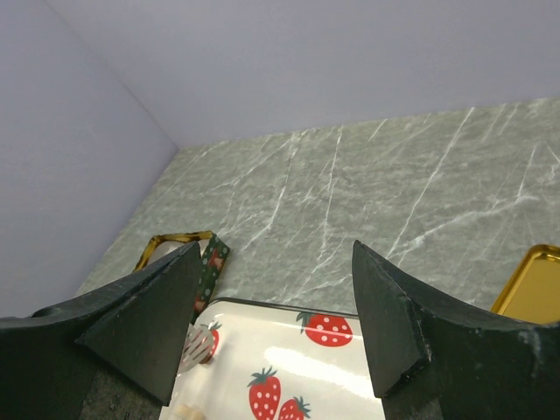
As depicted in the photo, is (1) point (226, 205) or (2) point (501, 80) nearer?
(2) point (501, 80)

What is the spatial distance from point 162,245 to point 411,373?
67.4 centimetres

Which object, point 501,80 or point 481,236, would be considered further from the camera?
point 501,80

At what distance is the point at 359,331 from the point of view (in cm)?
41.7

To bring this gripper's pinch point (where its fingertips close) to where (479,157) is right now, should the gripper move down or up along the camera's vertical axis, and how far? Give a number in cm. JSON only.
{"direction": "up", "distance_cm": 9.4}

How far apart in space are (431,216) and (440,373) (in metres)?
0.45

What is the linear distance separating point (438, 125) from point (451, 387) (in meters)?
0.59

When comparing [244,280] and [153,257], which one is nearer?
[244,280]

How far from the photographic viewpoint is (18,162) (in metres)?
0.72

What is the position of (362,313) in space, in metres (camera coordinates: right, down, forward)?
(0.027, 0.038, 0.124)

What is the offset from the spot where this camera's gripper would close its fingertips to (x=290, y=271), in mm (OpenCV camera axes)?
(12, 80, 386)

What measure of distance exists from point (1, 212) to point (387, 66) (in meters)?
0.80

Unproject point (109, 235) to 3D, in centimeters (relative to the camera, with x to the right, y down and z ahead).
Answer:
(-45.3, 7.0, 87.4)

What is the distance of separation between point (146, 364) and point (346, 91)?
2.088 ft

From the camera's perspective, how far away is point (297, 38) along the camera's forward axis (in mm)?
605

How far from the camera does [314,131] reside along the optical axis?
2.449 feet

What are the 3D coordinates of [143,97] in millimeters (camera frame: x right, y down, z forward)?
(-386, -298, 918)

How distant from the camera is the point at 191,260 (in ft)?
0.44

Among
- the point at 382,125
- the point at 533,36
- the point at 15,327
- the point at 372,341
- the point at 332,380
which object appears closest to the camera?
the point at 15,327

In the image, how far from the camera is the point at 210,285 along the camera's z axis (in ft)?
1.92

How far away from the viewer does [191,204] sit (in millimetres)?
799

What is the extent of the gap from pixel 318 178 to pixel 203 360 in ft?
1.19

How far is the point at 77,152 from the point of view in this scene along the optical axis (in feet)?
2.67

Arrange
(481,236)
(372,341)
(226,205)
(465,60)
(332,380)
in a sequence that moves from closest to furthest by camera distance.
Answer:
(372,341)
(332,380)
(481,236)
(465,60)
(226,205)

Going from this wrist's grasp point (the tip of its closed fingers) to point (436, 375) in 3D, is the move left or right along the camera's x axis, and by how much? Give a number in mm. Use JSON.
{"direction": "right", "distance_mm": 35}

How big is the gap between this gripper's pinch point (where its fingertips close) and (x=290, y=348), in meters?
0.34

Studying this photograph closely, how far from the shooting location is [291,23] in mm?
586
